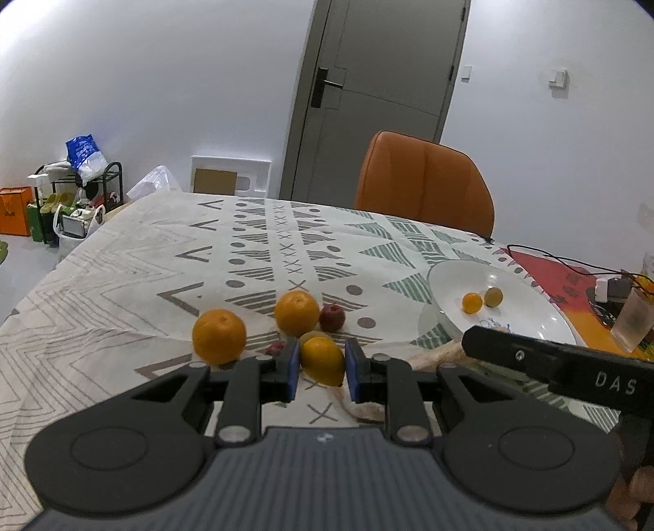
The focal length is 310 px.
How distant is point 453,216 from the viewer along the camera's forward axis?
0.86m

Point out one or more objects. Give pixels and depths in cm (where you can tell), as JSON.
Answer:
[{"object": "small orange fruit", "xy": [472, 303], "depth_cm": 32.0}, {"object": "small yellow-orange fruit", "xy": [323, 355], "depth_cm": 13.2}, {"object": "orange chair", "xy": [425, 184], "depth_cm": 83.0}, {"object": "clear glass", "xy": [632, 323]}, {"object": "white plug", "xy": [603, 288]}, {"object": "white plate", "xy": [531, 323], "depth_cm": 32.2}]

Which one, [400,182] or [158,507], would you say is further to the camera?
[400,182]

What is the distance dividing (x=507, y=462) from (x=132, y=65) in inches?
77.31

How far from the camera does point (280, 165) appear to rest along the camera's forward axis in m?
1.62

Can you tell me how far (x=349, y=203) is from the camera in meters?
1.79

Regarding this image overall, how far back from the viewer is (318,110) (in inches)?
58.39

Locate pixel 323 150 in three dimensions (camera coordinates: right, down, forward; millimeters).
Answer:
(-6, -681, 1609)

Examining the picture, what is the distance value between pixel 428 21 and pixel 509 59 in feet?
1.93

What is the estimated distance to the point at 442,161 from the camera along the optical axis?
82.1cm

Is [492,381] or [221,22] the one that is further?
[221,22]

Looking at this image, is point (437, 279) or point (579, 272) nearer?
point (437, 279)

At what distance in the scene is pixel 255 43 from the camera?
4.037ft

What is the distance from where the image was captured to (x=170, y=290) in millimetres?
261

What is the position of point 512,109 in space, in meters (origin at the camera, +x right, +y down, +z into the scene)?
(0.843, -0.731, 1.024)

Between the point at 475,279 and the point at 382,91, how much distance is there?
1.50 m

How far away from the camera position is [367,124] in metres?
1.56

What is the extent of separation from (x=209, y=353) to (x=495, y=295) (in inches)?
13.00
